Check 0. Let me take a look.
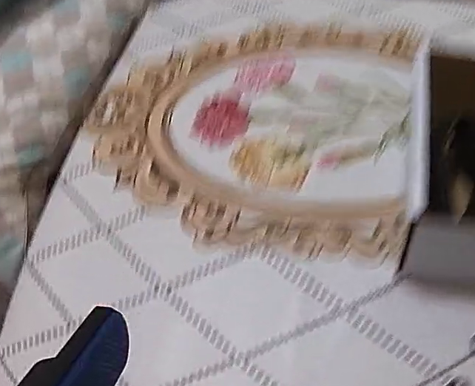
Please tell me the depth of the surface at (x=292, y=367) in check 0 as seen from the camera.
8.8 in

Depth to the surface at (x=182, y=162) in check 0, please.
12.2 in

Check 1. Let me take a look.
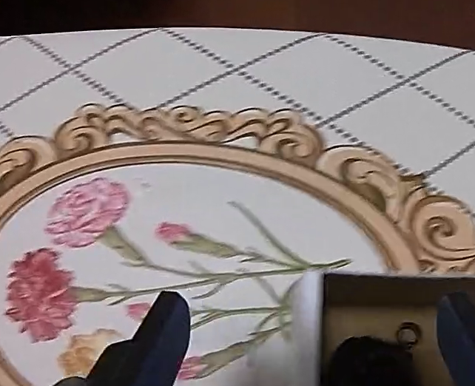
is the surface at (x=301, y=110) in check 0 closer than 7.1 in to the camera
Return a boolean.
false

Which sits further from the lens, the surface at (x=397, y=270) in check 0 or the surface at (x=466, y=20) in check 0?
the surface at (x=466, y=20) in check 0

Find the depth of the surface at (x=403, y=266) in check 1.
8.8 in

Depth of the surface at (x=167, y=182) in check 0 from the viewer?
12.0 in

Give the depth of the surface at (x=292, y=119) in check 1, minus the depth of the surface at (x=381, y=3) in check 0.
-4.7 in

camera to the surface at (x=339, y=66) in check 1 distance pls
10.5 in

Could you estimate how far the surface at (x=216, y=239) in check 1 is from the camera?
9.1 in

